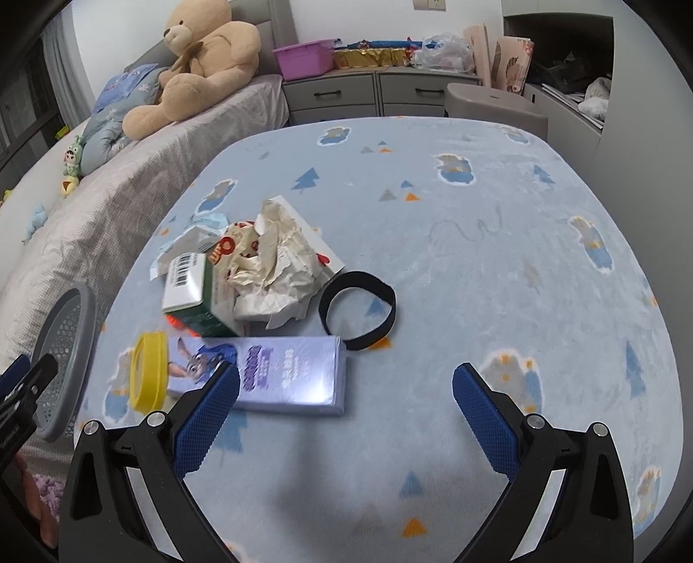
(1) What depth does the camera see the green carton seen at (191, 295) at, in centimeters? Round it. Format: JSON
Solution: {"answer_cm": 13}
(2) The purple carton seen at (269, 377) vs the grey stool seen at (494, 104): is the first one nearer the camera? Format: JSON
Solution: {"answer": true}
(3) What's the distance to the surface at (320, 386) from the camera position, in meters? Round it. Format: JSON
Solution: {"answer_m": 0.14}
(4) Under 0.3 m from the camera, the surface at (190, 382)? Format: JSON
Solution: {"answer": true}
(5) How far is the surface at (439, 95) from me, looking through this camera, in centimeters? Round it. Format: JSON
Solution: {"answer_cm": 90}
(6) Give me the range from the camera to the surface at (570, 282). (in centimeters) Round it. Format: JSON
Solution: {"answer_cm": 19}
